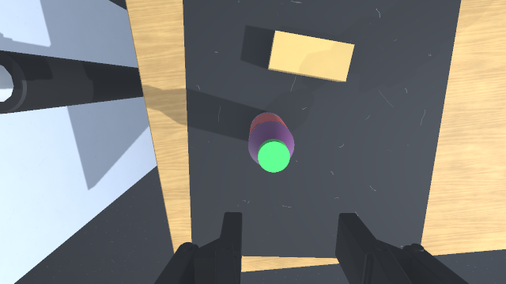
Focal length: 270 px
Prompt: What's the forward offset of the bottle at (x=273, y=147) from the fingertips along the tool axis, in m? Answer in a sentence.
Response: For the fingertips to be even with the bottle at (x=273, y=147), the arm must advance 0.117 m.

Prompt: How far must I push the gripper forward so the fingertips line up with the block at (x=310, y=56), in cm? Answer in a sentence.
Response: In the gripper's forward direction, the gap from the tips to the block at (x=310, y=56) measures 23.7 cm.

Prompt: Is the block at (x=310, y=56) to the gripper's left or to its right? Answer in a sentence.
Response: To grasp the block at (x=310, y=56), the jaws have to slide right.

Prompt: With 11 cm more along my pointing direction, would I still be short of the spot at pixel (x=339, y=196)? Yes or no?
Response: yes

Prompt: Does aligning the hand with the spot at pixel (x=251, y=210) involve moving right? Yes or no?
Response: no

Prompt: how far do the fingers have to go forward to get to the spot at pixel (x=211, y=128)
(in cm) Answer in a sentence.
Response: The approach-axis offset between the TCP and the spot at pixel (x=211, y=128) is 27.7 cm.

